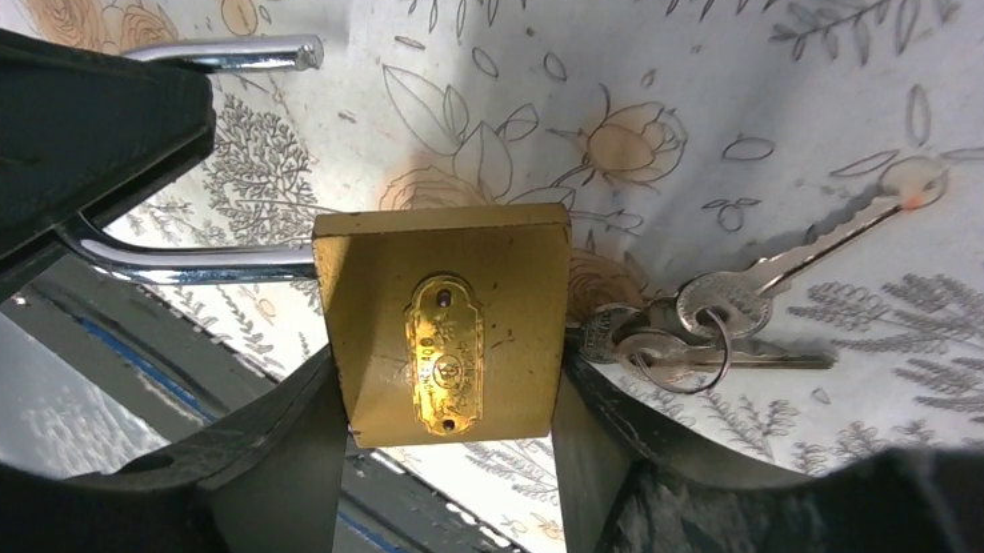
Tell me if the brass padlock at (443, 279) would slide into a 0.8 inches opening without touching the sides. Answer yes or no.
No.
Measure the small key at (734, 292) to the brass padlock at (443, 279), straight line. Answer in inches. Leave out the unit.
2.4
